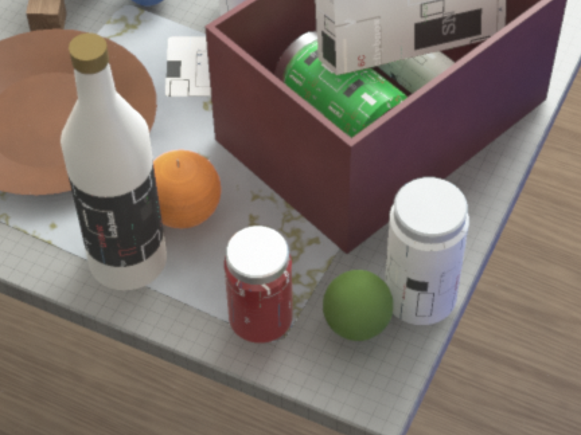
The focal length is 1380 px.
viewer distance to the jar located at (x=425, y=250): 1.21 metres
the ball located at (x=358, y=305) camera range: 1.26 metres
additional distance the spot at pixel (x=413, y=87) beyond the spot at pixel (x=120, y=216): 0.20 metres
